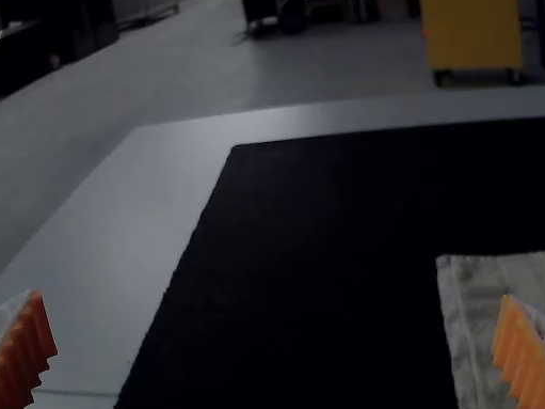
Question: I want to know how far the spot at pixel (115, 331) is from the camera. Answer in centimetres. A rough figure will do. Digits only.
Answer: 51

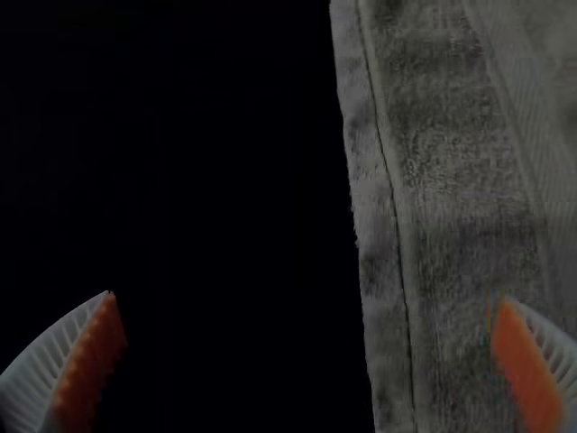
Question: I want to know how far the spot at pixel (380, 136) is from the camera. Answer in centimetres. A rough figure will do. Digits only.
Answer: 19

